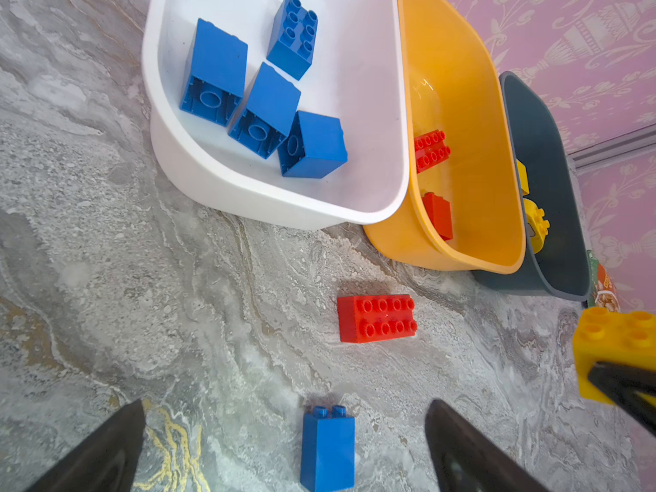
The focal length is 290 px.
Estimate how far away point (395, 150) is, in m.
0.200
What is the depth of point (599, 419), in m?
0.443
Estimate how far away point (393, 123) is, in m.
0.206
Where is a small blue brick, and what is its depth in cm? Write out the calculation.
Pixel: (292, 32)
Opposite edges: (271, 34), (314, 41)
Size in the image = √((314 − 271)² + (41 − 34)²) = 44 px
True size ≈ 3.6 cm
Depth = focal length × true size ÷ size in the image = 290 × 3.6 ÷ 44 = 23.7 cm
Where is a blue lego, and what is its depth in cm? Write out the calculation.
Pixel: (327, 466)
Opposite edges: (302, 450), (354, 450)
Size in the image = 354 − 302 = 52 px
True size ≈ 3.5 cm
Depth = focal length × true size ÷ size in the image = 290 × 3.5 ÷ 52 = 19.5 cm
